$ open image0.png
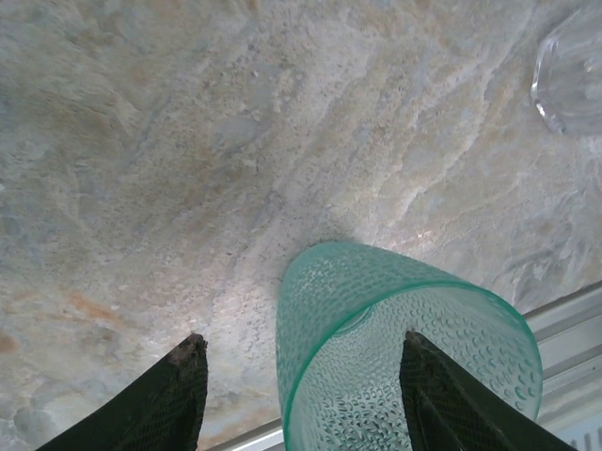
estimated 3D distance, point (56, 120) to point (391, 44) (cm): 15.5
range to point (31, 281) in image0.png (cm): 16.6
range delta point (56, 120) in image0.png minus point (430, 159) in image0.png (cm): -3.5
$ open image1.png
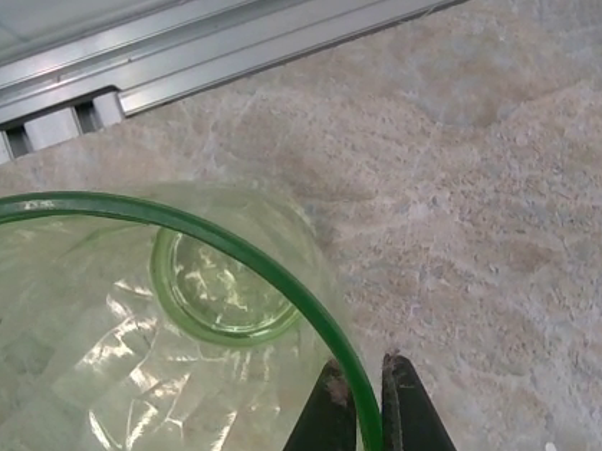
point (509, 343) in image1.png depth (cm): 21.6
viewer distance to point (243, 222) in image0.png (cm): 17.8
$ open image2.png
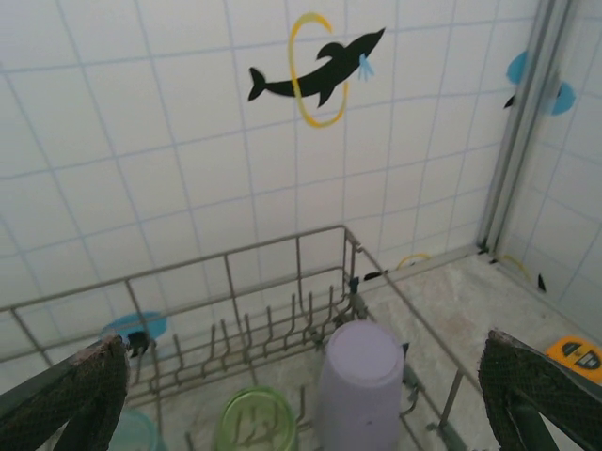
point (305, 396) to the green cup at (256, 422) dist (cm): 15.8
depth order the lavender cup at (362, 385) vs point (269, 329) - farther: point (269, 329)
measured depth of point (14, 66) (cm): 32.3
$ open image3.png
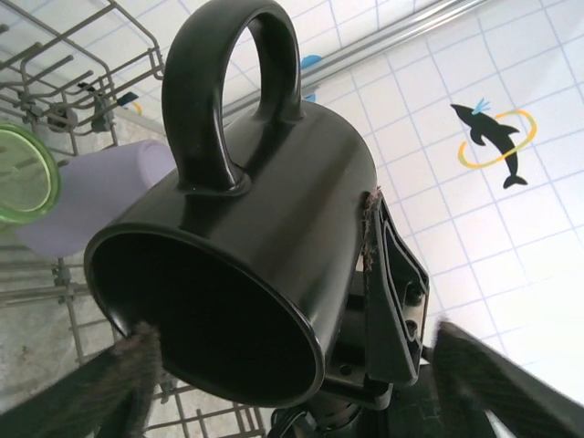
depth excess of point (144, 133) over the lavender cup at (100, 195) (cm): 34.5
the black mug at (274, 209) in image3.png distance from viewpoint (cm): 9.9
